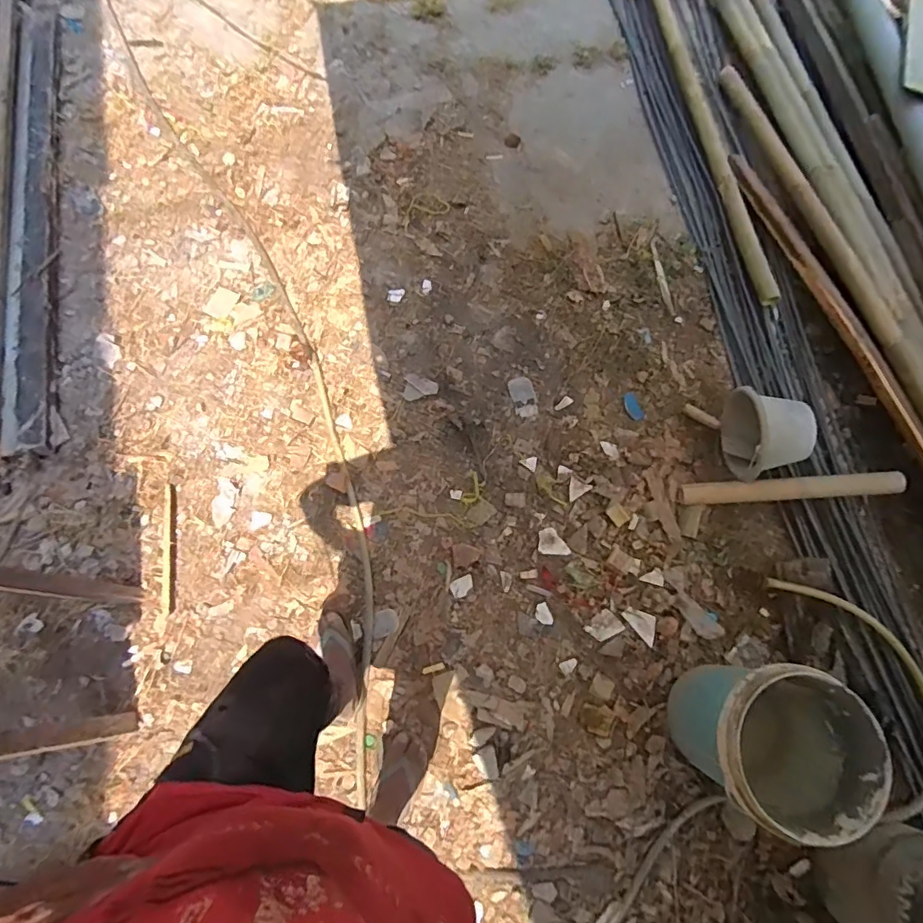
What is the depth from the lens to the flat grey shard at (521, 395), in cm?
164.0
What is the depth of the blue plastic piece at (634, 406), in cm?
165.9
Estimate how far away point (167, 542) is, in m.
1.441
